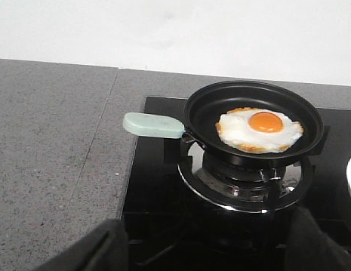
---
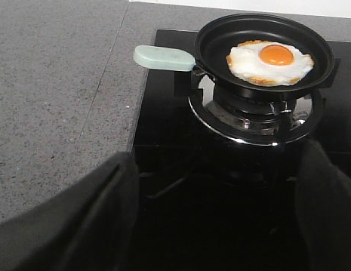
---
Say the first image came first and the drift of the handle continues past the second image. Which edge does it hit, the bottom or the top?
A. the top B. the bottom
A

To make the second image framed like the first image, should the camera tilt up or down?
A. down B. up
B

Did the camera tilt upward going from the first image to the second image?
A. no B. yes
A

